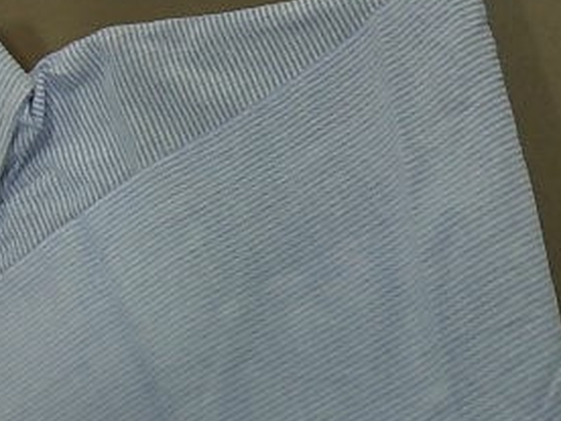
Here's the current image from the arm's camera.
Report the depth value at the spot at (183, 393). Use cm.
~37 cm
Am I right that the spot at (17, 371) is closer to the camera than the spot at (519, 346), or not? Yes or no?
no
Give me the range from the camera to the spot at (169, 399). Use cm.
~37 cm
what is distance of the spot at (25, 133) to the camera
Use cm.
~41 cm
